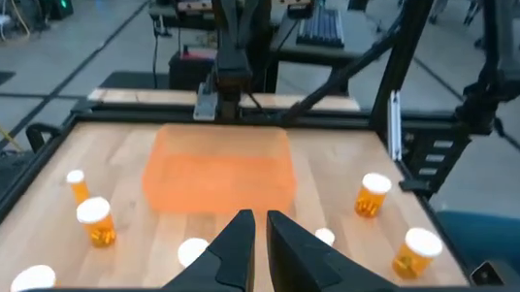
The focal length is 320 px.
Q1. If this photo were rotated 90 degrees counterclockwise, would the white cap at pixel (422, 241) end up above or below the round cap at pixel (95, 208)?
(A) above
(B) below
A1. A

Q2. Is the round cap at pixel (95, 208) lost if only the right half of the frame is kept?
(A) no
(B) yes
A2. B

